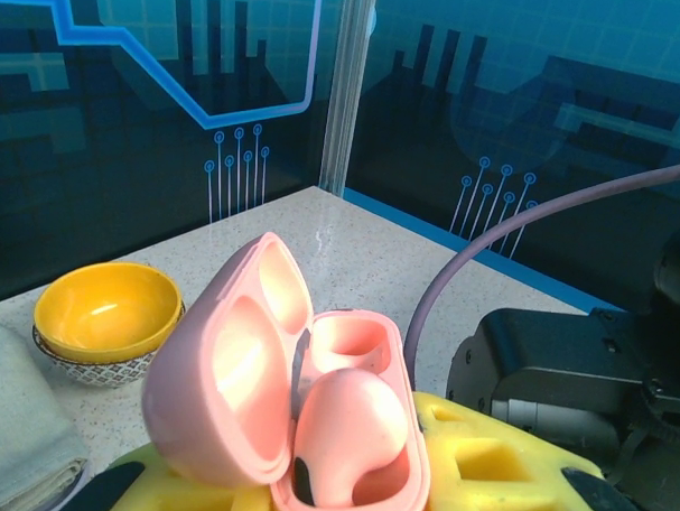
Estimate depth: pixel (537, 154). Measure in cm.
~63.3 centimeters.
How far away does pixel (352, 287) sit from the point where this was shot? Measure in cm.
~57.2 centimeters.
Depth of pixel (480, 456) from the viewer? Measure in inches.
~2.5 inches.
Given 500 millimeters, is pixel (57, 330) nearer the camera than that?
Yes.
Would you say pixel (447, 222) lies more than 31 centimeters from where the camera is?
Yes.
